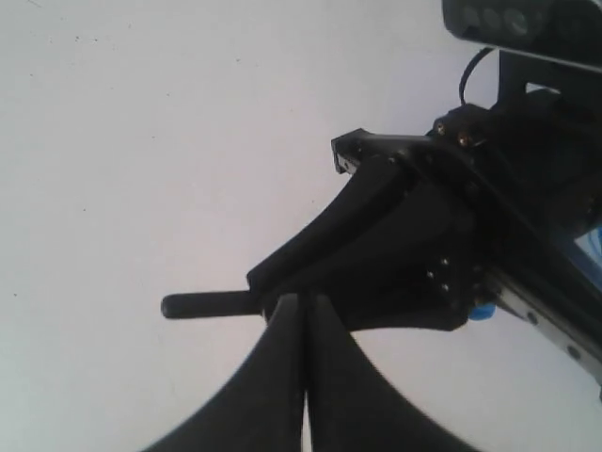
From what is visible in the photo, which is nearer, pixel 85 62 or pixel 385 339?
pixel 385 339

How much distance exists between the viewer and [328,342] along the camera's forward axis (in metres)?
0.091

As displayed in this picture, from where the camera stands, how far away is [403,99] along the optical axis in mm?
342

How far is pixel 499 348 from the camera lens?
309mm

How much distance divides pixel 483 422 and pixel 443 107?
0.703ft

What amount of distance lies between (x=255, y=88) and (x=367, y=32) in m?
0.095

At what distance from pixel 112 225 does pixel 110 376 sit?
0.114m

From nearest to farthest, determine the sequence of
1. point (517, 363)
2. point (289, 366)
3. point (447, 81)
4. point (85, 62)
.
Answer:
point (289, 366) → point (517, 363) → point (447, 81) → point (85, 62)

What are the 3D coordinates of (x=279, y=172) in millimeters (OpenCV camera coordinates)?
(-15, -24, 350)

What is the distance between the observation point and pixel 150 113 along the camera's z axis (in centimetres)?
37.7

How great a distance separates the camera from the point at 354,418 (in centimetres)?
6.7

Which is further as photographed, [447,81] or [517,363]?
[447,81]

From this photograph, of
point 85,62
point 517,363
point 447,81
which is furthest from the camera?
point 85,62

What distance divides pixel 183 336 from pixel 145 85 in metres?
0.203

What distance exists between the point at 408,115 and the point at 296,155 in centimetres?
8.7

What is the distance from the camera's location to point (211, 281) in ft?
1.141

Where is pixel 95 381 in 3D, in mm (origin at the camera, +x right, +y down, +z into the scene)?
(-154, 133, 353)

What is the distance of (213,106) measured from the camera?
1.206ft

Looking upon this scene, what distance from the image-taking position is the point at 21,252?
37.9 cm

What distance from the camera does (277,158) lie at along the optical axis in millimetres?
352

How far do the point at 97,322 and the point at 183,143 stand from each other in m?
0.153

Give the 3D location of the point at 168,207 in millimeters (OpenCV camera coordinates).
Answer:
(-102, 2, 362)

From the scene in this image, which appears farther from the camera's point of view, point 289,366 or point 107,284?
point 107,284
